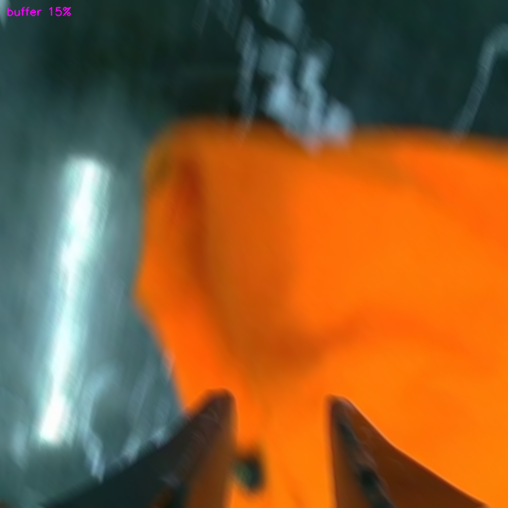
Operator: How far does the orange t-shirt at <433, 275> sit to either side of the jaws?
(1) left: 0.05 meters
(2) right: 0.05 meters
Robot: (2)
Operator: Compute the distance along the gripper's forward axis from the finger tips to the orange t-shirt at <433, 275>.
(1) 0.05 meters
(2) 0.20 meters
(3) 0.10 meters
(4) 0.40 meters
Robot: (1)
